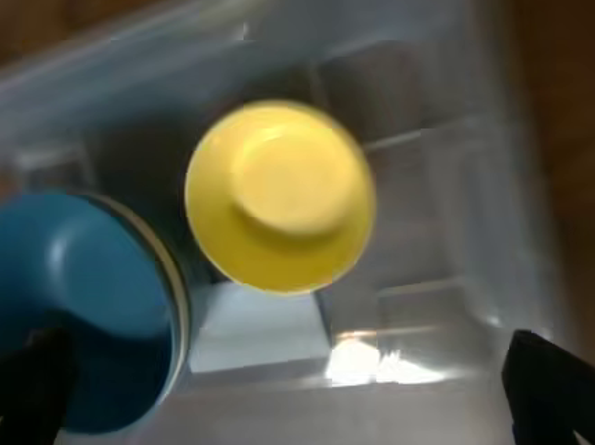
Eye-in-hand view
Q: Give me the depth of the yellow bowl at (x=280, y=199).
A: That's 32.6 centimetres.
Q: Along the approach axis only, how far from the fingertips to the blue bowl at (x=72, y=296)?
A: 22.6 centimetres forward.
Q: How far do the fingertips need to slide left or right to match up with the blue bowl at (x=72, y=296)?
A: 17.4 centimetres left, roughly.
Q: What's the left-right separation from the fingertips to the yellow bowl at (x=280, y=199)?
A: Estimate: 0.4 centimetres left.
